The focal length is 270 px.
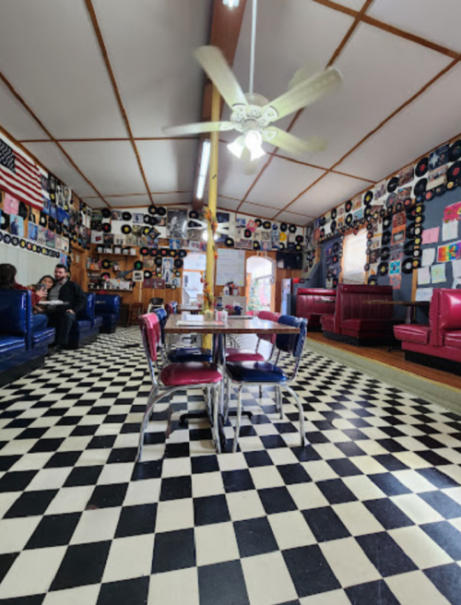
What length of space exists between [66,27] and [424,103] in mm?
4769

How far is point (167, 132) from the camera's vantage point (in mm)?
2953

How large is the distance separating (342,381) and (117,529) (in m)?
3.25

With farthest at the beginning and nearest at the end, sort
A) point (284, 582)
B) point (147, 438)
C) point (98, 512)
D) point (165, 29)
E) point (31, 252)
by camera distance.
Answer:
point (31, 252), point (165, 29), point (147, 438), point (98, 512), point (284, 582)

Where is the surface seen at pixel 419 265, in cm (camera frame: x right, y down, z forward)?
(367, -73, 528)

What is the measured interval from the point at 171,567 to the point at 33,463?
3.99 feet

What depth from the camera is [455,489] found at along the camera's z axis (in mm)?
1629

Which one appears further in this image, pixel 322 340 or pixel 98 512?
pixel 322 340

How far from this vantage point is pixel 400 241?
18.9 feet

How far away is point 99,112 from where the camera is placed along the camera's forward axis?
14.5 ft

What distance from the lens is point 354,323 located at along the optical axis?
521 centimetres

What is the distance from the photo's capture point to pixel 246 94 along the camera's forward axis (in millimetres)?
2637

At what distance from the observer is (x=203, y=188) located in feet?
24.3

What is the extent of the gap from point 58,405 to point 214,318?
1766 mm

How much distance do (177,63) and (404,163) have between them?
15.4 ft

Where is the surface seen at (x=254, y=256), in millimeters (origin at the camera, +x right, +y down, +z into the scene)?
(870, -1689, 10047)

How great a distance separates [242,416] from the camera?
100 inches

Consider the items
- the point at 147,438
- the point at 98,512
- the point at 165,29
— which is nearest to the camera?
the point at 98,512

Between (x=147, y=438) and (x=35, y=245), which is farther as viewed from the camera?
(x=35, y=245)

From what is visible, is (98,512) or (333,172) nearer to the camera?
(98,512)

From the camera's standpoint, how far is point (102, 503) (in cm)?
143

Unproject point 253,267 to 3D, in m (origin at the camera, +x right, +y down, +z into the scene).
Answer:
(1.21, -1.85, 14.49)

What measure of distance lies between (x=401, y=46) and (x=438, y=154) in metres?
2.49
